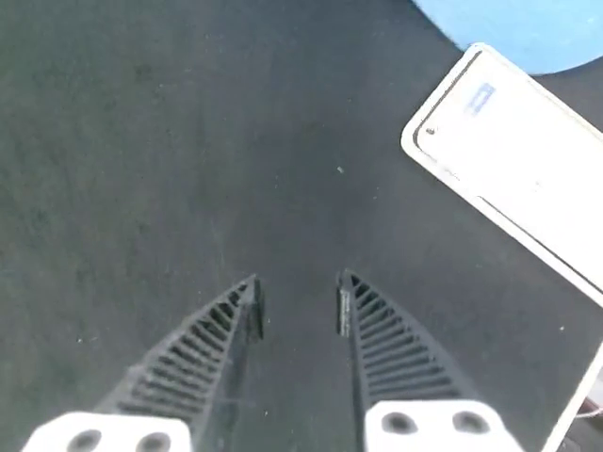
> Measure how far the spot at pixel [61, 116] and the spot at pixel [329, 324] are from each other. In metres, please. Digits only.
0.15
> Checking: how far is the spot at pixel [189, 139] from my camera right now (metres)? Digits only.
0.19
> Which is nearest the camera out of the spot at pixel [31, 268] and the spot at pixel [386, 424]?
spot at pixel [386, 424]
> From this vantage point, how far off is the spot at pixel [61, 116] (metres)? Digits only.
0.19
> How far is the spot at pixel [329, 324] from where the picture was taken (metres)? Digits only.
0.18
> I'd like the distance from the camera to the spot at pixel [564, 178]. In metres, please. Digits only.
0.21
> Camera-to-spot at pixel [221, 98] range (metres)? Digits only.
0.20
